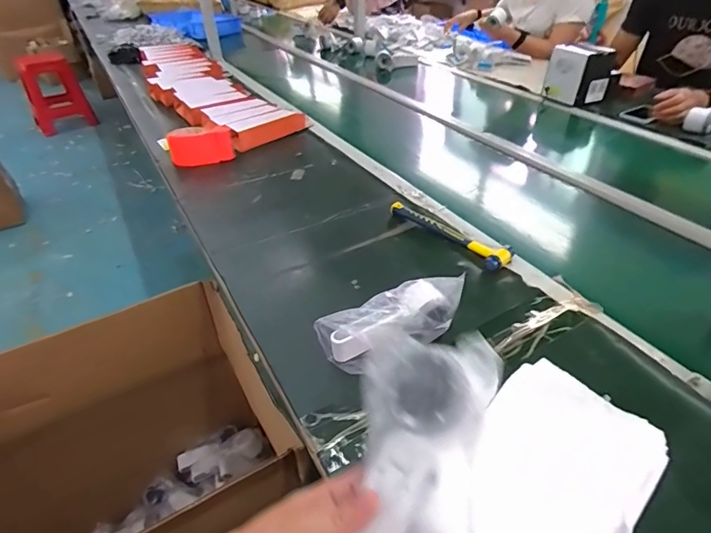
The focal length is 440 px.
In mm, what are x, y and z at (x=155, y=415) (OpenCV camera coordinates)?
(-490, 366, 1075)

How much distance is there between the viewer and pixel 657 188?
5.829ft

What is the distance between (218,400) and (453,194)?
1.914 meters

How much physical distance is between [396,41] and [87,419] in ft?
5.911

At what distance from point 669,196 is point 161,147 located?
1.870 metres

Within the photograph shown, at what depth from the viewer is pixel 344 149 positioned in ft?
3.653

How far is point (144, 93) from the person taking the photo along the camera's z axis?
1.471m

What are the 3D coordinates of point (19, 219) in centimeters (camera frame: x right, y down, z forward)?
(-164.3, -23.2, 214.5)

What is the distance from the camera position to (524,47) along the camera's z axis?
5.603 feet

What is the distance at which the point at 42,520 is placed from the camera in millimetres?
964

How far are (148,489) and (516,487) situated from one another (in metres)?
0.911

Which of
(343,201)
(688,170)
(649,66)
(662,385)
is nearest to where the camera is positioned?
(662,385)

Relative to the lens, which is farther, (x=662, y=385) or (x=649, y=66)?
(x=649, y=66)

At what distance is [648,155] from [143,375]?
1.924 metres

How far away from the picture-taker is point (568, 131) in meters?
1.327

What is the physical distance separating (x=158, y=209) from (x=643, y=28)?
84.83 inches

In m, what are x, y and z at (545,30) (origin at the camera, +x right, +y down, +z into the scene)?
(0.754, -0.936, 1.738)

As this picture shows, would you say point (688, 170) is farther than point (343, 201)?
Yes

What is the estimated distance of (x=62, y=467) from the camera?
3.281 ft

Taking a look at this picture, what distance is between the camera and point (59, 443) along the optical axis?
1.002m

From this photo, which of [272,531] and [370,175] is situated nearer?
[272,531]

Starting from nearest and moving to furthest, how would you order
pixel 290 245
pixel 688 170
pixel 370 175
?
pixel 290 245
pixel 370 175
pixel 688 170

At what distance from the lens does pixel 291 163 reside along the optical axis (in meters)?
1.025
